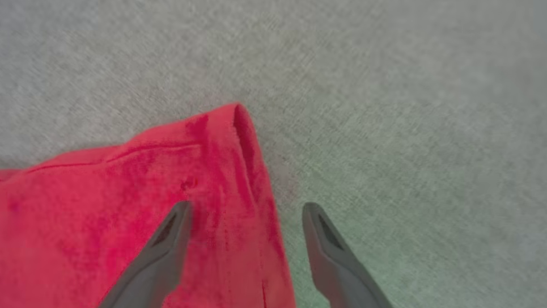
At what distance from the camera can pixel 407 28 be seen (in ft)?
0.427

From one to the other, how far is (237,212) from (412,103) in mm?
87

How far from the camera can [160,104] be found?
111mm

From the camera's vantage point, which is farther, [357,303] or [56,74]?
[56,74]

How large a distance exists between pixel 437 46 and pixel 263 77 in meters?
0.079

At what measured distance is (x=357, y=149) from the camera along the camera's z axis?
120 mm

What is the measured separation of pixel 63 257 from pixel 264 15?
13.4 cm

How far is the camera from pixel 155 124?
0.110 meters

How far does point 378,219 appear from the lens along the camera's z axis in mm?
118

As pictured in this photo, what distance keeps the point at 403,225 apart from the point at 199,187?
0.278 ft

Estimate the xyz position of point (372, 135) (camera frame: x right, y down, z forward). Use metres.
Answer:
(0.041, -0.007, 0.121)

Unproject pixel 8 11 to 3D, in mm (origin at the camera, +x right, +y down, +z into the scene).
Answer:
(-115, -62, 108)

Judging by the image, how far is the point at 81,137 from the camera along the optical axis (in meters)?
0.107

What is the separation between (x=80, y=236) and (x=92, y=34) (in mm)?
85

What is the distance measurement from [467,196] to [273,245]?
8.4cm

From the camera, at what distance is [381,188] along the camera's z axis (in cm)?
11.9

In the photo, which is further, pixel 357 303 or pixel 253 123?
pixel 253 123

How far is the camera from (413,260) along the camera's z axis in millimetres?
119

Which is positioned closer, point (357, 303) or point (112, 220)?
point (357, 303)

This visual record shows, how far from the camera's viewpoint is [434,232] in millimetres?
121

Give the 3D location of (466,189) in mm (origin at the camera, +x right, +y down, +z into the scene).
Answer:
(81, 15, 125)
